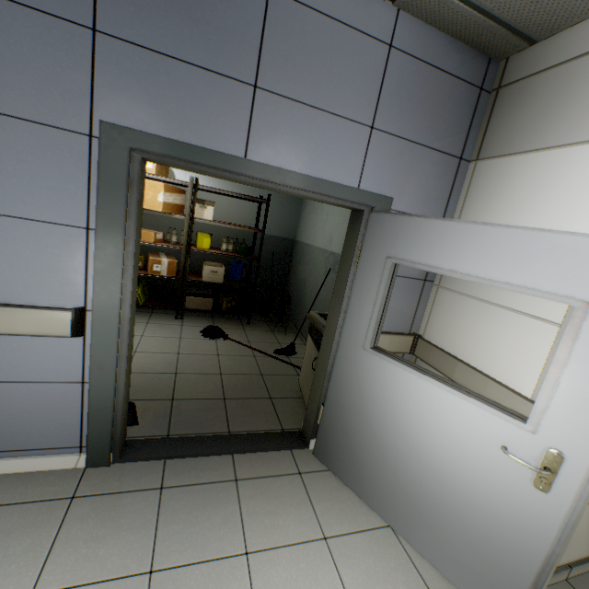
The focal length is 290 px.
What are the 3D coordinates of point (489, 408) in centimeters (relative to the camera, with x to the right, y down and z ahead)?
(103, 60, 156)

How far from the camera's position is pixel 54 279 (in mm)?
1692

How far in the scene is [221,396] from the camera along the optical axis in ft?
10.2

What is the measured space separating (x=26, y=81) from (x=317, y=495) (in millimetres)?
2997

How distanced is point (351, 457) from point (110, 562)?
1550 mm

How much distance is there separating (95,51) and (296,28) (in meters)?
1.09

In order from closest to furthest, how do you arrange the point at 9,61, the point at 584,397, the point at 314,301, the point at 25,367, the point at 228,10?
the point at 584,397
the point at 9,61
the point at 228,10
the point at 25,367
the point at 314,301

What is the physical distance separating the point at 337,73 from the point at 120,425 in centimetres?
273

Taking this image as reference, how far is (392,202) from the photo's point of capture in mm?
2176

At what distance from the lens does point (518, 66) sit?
2035mm

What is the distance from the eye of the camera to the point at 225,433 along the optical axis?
2.59m

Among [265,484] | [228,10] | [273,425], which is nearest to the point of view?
[228,10]

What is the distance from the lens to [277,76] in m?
1.76

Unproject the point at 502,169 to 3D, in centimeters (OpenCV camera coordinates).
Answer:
(146, -88, 207)

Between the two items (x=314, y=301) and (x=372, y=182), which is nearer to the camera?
(x=372, y=182)

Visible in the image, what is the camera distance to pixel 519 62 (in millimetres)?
2033

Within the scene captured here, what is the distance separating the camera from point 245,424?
274cm

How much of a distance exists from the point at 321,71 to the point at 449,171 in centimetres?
121

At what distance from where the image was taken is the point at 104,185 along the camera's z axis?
5.31 ft

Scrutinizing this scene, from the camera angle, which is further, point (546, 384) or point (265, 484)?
point (265, 484)

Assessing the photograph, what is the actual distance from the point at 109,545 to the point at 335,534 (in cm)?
132

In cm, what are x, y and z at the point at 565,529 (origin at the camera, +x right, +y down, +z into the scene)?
(129, 112, 141)
